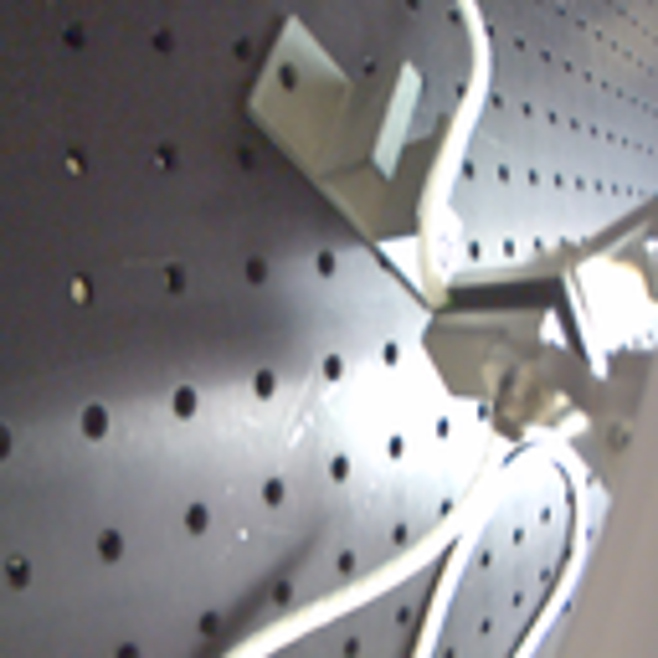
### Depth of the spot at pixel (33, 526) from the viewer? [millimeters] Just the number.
117

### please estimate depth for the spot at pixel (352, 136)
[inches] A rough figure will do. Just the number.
6

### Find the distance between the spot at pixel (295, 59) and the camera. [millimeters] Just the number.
156

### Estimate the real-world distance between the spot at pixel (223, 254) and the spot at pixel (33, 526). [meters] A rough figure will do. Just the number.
0.08

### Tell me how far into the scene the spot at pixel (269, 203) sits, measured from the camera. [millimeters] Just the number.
156

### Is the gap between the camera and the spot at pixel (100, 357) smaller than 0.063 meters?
No.

